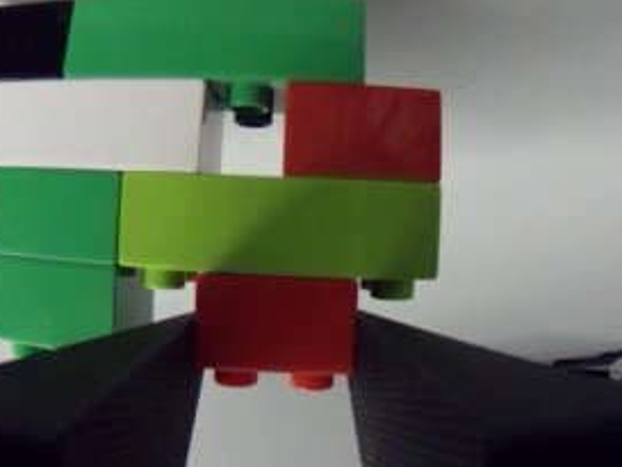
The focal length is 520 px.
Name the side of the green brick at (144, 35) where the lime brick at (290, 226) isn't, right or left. left
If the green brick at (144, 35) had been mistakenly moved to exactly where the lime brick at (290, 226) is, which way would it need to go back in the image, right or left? left
